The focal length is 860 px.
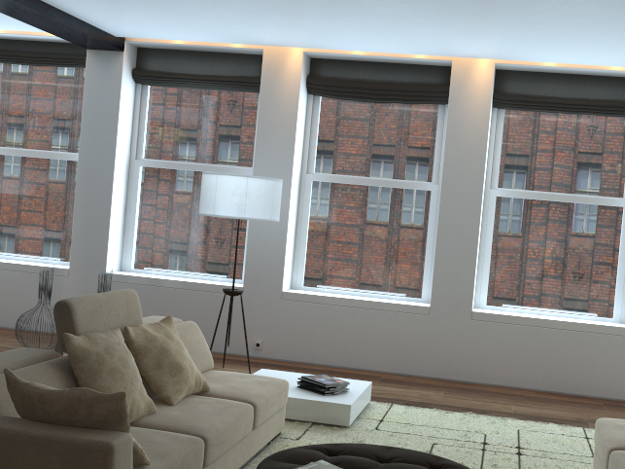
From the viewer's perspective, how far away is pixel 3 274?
9.08m

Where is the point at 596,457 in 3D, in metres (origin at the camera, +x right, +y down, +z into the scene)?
(1.69, 1.33, 5.03)

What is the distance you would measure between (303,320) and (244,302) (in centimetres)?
62

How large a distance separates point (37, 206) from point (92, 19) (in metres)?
2.41

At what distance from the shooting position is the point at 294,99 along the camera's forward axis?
8.37 meters

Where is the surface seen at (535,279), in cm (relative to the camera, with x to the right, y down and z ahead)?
(215, 44, 819)

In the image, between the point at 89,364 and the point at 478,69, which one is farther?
the point at 478,69

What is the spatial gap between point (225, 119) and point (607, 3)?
444 centimetres

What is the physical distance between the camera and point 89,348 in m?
4.12

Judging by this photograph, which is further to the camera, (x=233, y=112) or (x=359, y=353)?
(x=233, y=112)

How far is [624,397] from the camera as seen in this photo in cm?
768

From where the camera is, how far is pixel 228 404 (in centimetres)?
477

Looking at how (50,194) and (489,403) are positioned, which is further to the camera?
(50,194)

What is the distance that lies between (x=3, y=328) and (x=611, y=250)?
20.2 feet

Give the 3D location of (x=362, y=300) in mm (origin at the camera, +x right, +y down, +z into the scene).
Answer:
(476, 628, 8235)

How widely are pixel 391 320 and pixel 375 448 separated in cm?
402

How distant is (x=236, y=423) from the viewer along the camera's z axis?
4.56 m

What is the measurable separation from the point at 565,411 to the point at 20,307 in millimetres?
5494

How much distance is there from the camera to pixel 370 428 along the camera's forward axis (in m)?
5.95

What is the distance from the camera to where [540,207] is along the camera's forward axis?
26.8 feet

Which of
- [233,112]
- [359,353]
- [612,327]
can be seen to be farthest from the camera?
[233,112]

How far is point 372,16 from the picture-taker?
6.55 meters

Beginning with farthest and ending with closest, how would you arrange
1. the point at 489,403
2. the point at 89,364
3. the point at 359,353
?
the point at 359,353 > the point at 489,403 > the point at 89,364
